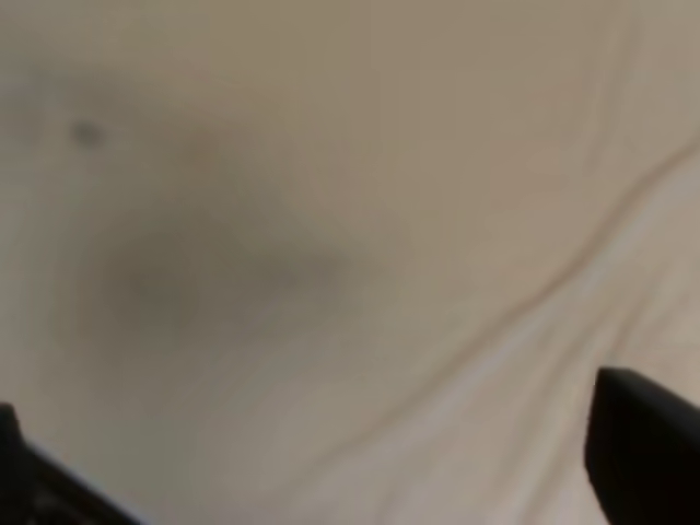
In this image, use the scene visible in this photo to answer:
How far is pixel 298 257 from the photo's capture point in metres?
0.408

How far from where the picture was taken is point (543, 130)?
0.450m

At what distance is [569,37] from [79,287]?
1.209 feet

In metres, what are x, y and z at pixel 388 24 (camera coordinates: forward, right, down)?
(0.475, 0.023, -0.177)

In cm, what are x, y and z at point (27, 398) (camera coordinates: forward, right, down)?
(36.8, -17.9, 6.6)

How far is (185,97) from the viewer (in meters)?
0.441

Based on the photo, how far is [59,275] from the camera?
39.4cm

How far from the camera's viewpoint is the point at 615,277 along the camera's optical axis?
0.414 meters

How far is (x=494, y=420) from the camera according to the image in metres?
0.379

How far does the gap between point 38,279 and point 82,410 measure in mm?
83

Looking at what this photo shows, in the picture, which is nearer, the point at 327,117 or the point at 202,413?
the point at 202,413

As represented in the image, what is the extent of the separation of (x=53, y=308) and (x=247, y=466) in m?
0.144

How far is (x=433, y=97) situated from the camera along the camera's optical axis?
1.493 ft

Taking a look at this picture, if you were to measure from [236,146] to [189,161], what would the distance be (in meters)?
0.031

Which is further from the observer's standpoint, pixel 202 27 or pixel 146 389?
pixel 202 27

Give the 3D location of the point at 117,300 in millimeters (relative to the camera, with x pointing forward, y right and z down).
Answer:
(391, -138, 14)

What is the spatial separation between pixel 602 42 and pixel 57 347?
412 mm

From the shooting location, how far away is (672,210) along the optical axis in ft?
1.418

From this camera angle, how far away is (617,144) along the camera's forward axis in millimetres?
449

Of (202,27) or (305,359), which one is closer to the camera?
(305,359)

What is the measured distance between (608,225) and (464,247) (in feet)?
0.308
